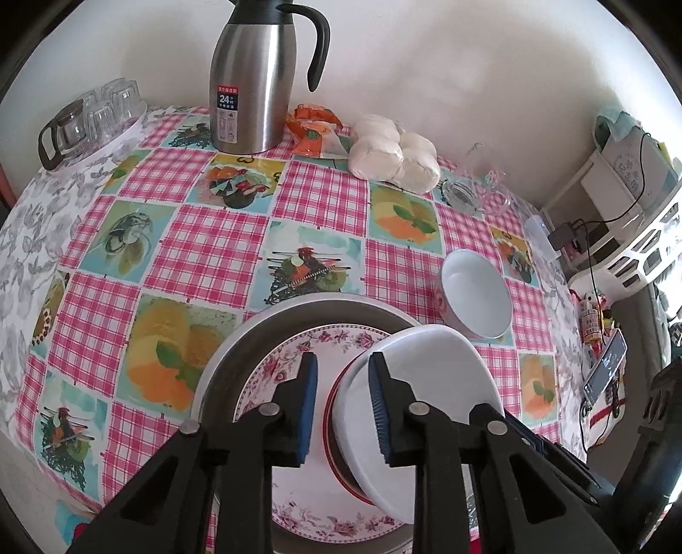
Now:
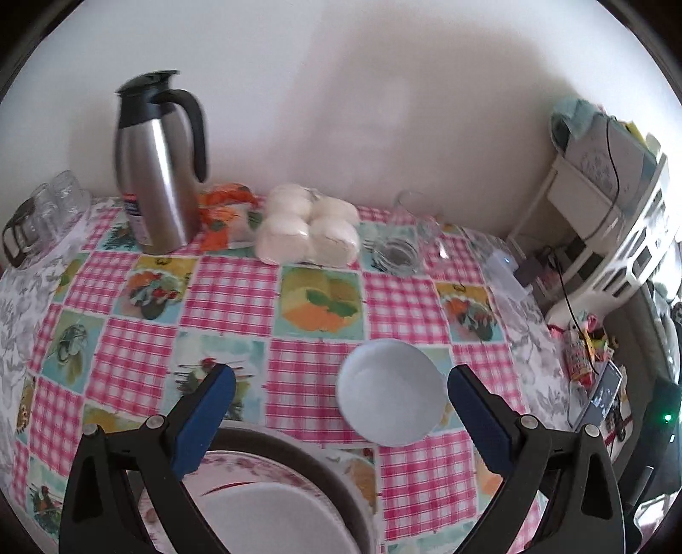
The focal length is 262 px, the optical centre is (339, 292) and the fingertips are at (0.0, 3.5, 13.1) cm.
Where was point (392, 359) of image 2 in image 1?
[476, 270]
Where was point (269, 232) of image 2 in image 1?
[369, 147]
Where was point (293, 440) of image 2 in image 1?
[409, 318]
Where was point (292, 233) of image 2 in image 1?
[390, 152]
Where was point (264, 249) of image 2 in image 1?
[360, 162]
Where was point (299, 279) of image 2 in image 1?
[385, 195]
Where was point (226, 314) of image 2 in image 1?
[321, 211]
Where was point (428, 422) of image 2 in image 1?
[502, 325]
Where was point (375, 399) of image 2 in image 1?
[466, 297]
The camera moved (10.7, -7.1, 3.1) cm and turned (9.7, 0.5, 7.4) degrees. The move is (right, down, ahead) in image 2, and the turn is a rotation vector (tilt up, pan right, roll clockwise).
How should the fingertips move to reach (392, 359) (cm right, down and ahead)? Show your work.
Same point in image 1: (476, 270)
Lens distortion: too large to triangulate
Depth ≈ 27.2 cm
Right of the camera ≈ 5.7 cm
Down from the camera ≈ 7.2 cm
Offset = (right, down, depth) - fingertips = (5.7, 7.2, 27.2) - (0.0, 3.5, 13.1) = (5.7, 3.7, 14.1) cm
If I closed now, would that point be between the fingertips? no
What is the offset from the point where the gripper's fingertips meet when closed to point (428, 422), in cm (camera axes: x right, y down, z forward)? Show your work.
Same point in image 1: (502, 325)
Lens distortion: too large to triangulate
Depth ≈ 22.6 cm
Right of the camera ≈ 8.8 cm
Down from the camera ≈ 12.9 cm
Offset = (right, down, depth) - fingertips = (8.8, 12.9, 22.6) - (0.0, 3.5, 13.1) = (8.8, 9.4, 9.5) cm
If I closed now, would that point be between the fingertips? no
